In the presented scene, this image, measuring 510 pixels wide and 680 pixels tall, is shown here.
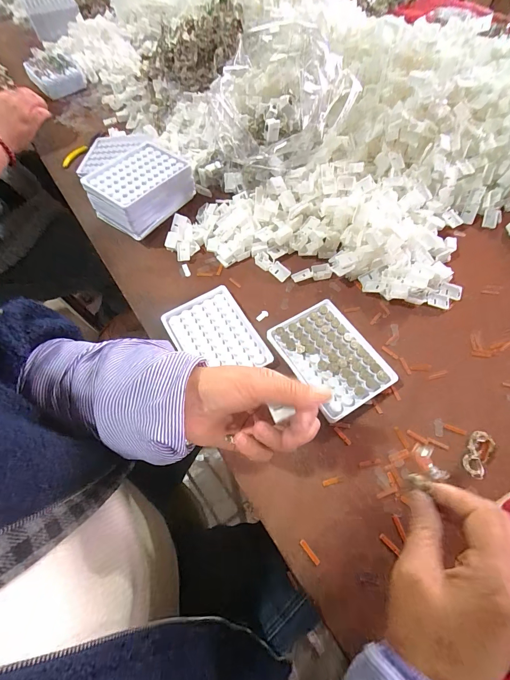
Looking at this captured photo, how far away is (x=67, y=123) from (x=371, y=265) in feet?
2.361

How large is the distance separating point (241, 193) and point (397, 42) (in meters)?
0.358

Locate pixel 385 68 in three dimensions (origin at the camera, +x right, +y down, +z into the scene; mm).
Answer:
(212, -443, 503)

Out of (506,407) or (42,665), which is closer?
(42,665)

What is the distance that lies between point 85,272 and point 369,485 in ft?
2.489

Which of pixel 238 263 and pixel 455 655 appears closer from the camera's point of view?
pixel 455 655

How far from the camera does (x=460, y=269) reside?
0.433 metres

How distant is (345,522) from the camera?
28.9 cm

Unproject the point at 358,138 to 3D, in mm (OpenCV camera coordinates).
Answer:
(162, -316, 483)

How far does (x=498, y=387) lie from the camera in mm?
354

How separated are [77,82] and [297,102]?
59.3cm

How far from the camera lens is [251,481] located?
30.8cm

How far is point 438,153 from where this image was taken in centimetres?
46.6

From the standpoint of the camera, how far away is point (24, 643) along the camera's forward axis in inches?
7.21

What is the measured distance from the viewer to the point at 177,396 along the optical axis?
236mm

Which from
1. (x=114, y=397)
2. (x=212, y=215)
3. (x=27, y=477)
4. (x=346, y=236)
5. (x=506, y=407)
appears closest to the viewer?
(x=27, y=477)

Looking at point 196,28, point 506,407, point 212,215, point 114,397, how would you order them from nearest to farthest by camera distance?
point 114,397 → point 506,407 → point 212,215 → point 196,28

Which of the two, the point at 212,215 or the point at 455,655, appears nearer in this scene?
the point at 455,655

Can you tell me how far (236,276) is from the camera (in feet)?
1.454

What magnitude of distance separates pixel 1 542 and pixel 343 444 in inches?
11.19

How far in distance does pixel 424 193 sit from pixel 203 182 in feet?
1.160

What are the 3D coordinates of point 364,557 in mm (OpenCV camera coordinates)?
(99, 196, 277)

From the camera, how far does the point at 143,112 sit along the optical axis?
657 millimetres
